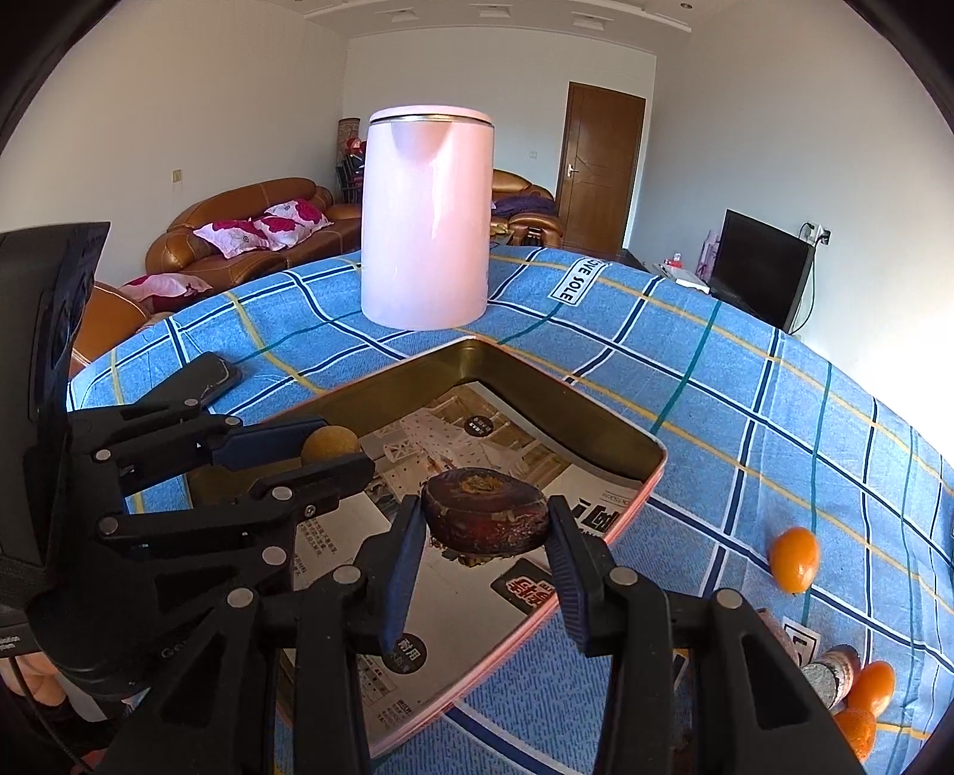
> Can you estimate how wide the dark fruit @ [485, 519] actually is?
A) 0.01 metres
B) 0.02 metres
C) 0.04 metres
C
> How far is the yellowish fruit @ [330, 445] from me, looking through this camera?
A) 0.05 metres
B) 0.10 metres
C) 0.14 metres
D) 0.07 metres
C
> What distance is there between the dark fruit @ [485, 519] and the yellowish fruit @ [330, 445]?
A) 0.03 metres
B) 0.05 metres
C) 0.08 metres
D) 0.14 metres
C
